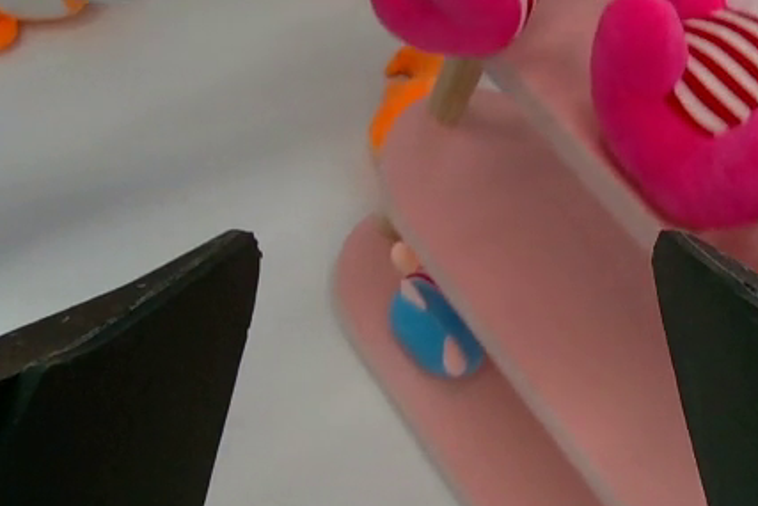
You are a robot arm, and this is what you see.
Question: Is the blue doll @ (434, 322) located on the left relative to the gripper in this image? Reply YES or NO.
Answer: YES

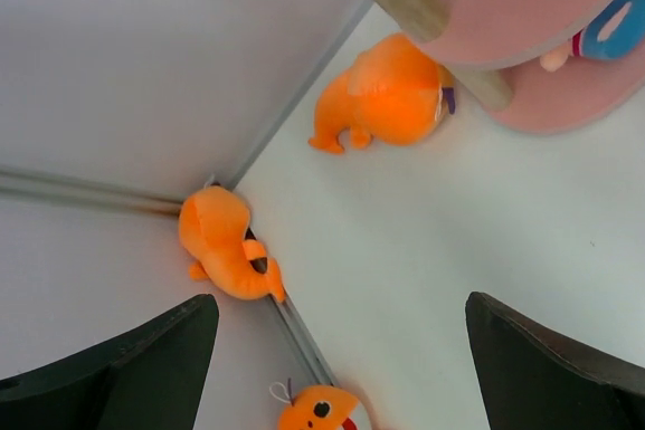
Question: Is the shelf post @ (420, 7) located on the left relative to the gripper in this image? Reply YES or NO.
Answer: NO

